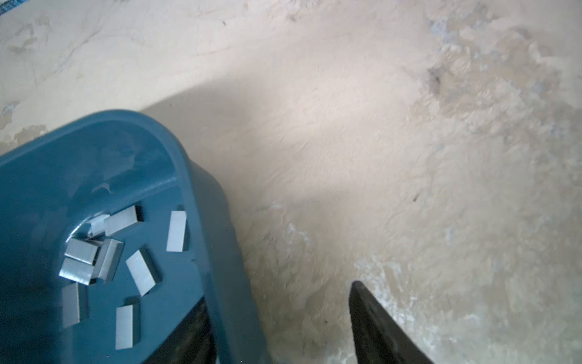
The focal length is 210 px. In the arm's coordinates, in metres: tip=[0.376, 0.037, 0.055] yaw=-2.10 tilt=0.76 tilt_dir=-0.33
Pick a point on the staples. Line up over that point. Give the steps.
Staples: at (140, 272)
Going straight down, the gripper lands at: (296, 281)
Error right in the picture ~ -0.105 m
Error up in the picture ~ 0.005 m
Picture right, in the arm's axes = (cos(yaw), sin(yaw)) = (cos(-2.10), sin(-2.10)) = (-0.505, -0.863)
Picture up, in the arm's axes = (-sin(yaw), cos(yaw)) = (0.863, -0.505)
Move = error right * picture right + error up * picture up = -0.105 * (-0.505, -0.863) + 0.005 * (0.863, -0.505) = (0.057, 0.088) m
Goal = tip + move = (0.376, 0.037) + (0.057, 0.088) = (0.433, 0.125) m
Distance to move = sqrt(0.057**2 + 0.088**2) = 0.105 m
Lined up to begin with (within 0.02 m)? 0.105 >= 0.02, so no
